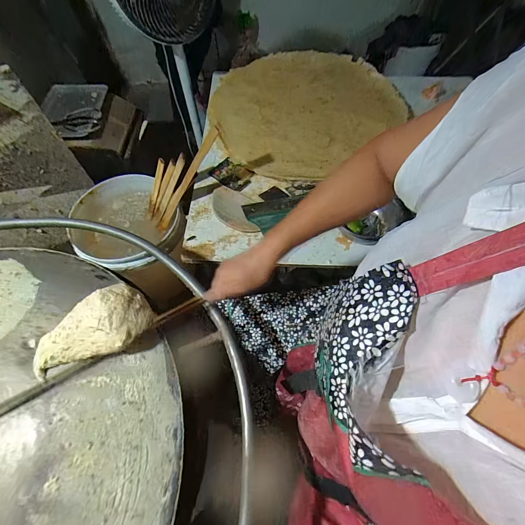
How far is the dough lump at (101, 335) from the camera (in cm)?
40.9
